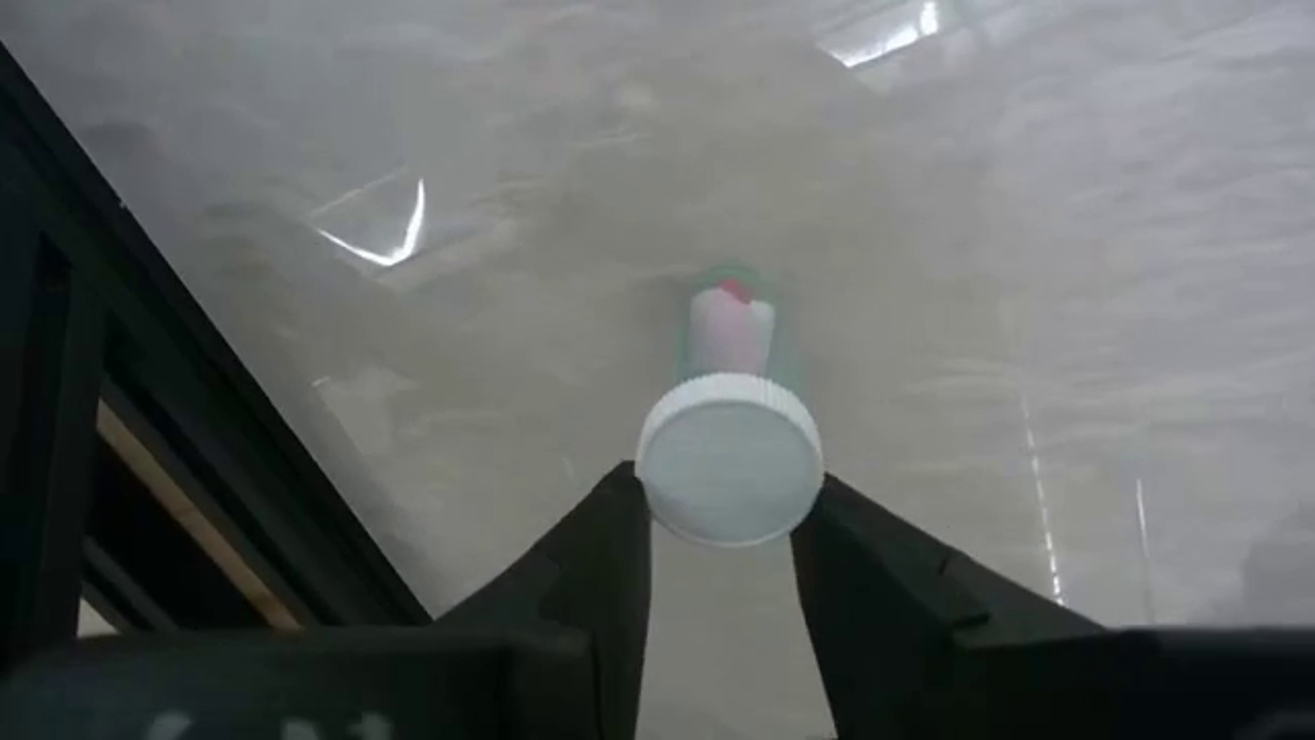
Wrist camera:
**How far into the scene is the white cap, counting from the camera in millimeters?**
~89 millimeters.

**gripper aperture needed for the white cap in millimeters?**
~25 millimeters.

